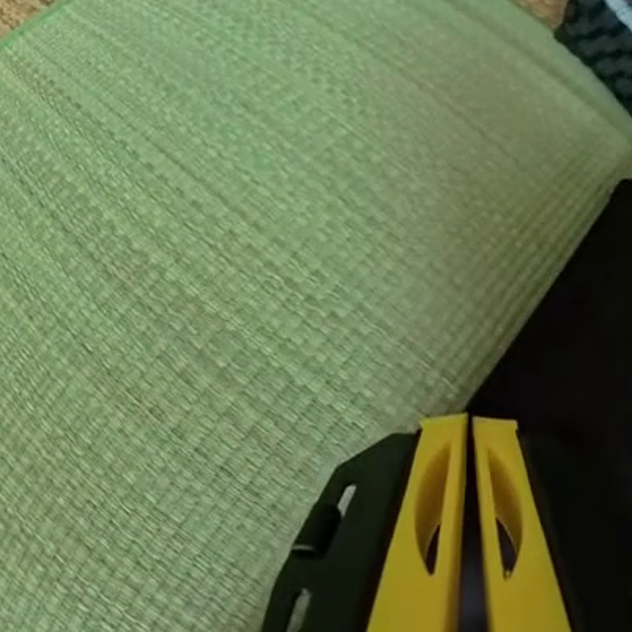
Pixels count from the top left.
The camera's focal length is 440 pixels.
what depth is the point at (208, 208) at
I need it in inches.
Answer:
Roughly 9.0 inches.
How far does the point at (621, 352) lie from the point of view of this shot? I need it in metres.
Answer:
Close to 0.208 metres.
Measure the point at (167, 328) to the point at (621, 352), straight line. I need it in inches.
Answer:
Estimated: 9.3 inches.
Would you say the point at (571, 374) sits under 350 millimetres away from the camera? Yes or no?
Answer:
yes
